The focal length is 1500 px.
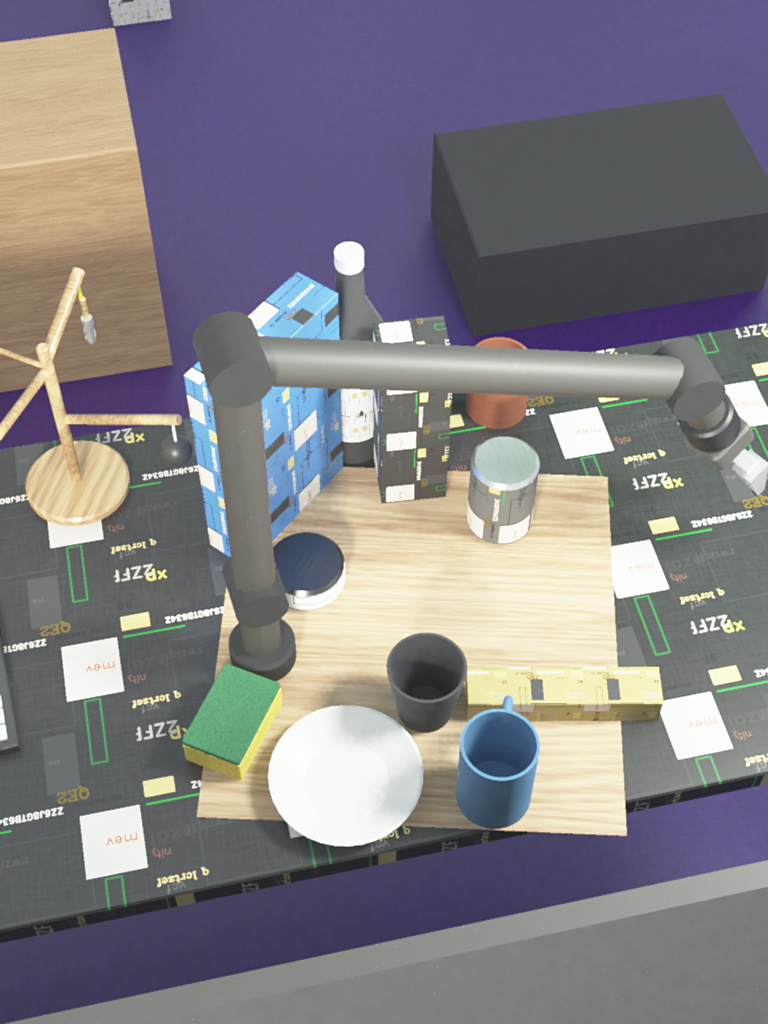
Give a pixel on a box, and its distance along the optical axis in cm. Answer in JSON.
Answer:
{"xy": [567, 693], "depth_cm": 153.2}

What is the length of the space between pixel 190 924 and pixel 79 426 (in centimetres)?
104.3

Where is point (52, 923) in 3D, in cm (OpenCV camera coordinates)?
(-31.6, 39.2, 143.2)

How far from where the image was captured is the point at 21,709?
5.124ft

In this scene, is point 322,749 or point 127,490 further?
point 127,490

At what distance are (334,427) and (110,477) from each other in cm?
26.9

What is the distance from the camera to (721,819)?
2.435 meters

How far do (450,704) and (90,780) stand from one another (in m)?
0.371

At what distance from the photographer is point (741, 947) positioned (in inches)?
48.54

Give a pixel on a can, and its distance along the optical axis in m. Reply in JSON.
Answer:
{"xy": [502, 490], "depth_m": 1.601}

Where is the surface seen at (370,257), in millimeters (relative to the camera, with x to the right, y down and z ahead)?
(-29, -542, 3202)

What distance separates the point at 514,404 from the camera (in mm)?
1759

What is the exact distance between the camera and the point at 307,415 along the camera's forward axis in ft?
5.261

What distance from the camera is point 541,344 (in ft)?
10.020

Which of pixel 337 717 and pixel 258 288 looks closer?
pixel 337 717

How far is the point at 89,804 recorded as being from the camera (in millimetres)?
1498

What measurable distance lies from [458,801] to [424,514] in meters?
0.362

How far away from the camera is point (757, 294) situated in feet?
10.302

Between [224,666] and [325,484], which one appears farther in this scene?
[325,484]
